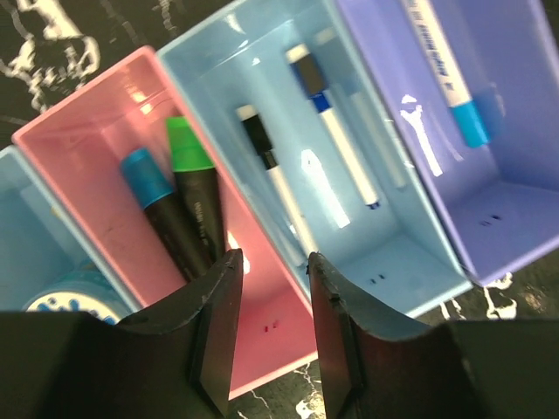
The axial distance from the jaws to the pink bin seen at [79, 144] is 0.065 m.
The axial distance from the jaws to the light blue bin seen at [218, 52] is 0.104 m.
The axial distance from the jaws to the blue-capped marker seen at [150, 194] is 0.060 m.
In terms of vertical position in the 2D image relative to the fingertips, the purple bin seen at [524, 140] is further up.
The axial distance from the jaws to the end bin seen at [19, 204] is 0.057 m.
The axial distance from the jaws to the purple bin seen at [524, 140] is 0.077 m.
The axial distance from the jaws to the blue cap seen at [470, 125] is 0.098 m.
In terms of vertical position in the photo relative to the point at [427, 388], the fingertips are further up.
